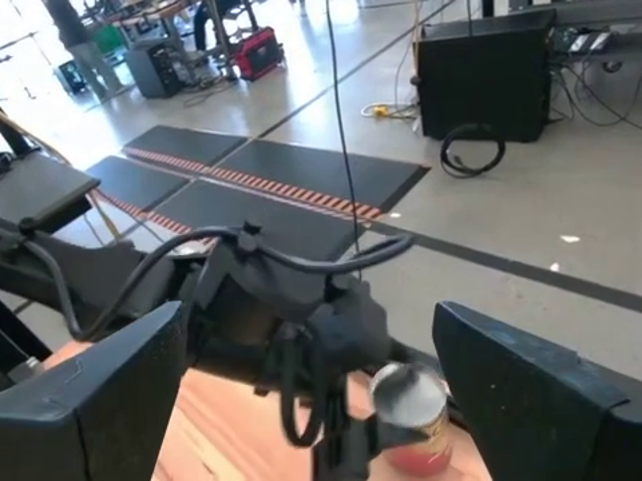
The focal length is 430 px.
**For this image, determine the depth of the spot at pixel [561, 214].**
The camera is 1897 mm from the spot at pixel [561, 214].

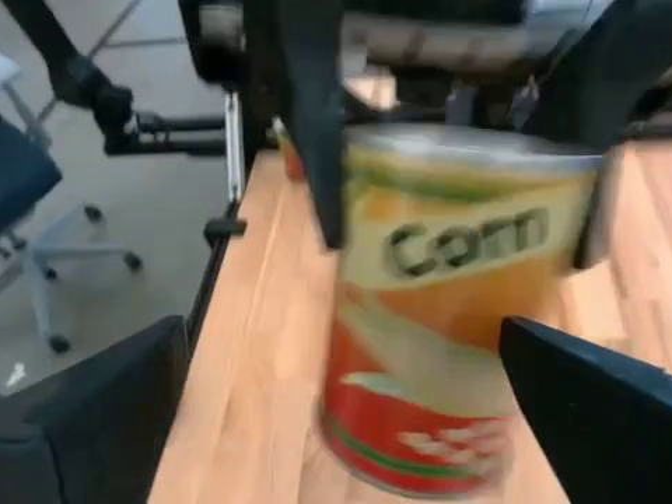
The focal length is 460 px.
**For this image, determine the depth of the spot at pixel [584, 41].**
The camera is 152 mm from the spot at pixel [584, 41].

